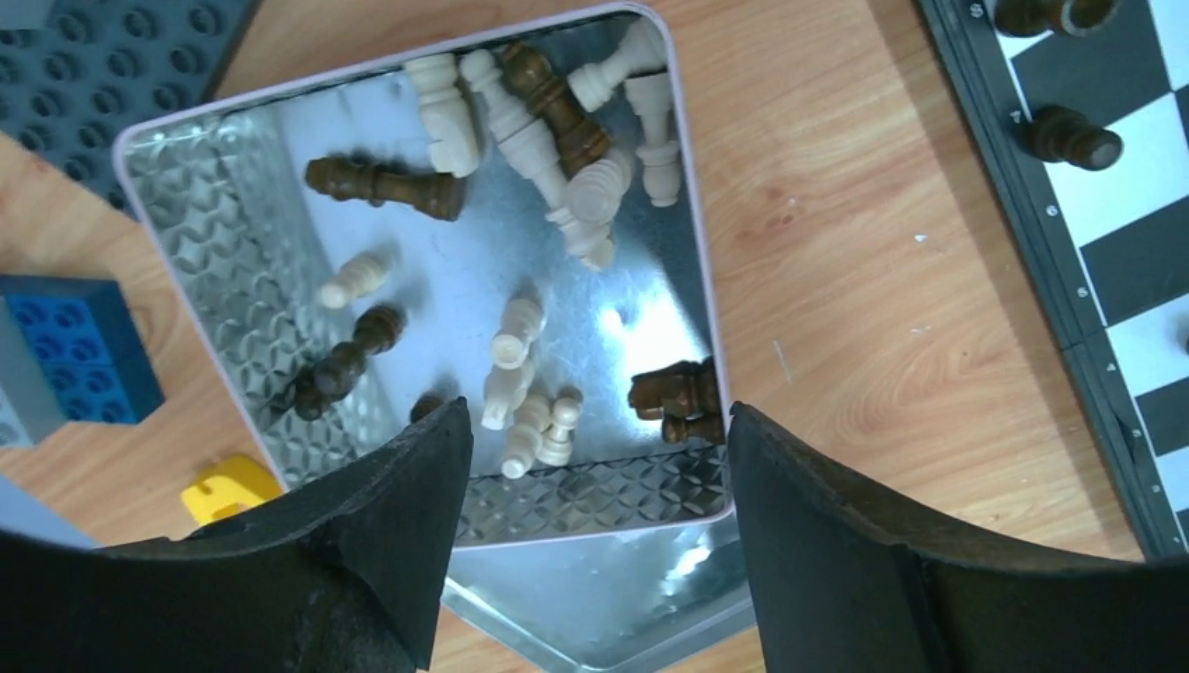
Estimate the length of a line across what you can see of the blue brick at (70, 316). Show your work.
Physical span ≈ 3.5 cm
Opposite edges: (69, 362), (72, 279)
Span in the image = sqrt((72 - 69)^2 + (362 - 279)^2) = 83 px
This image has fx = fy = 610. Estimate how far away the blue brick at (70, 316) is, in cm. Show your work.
Depth = focal length * physical span / span in the image = 610 * 3.5 / 83 = 25.7 cm
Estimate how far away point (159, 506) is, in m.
0.329
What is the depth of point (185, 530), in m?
0.337
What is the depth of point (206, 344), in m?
0.207
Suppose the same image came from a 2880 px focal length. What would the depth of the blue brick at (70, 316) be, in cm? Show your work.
Depth = focal length * physical span / span in the image = 2880 * 3.5 / 83 = 121.4 cm
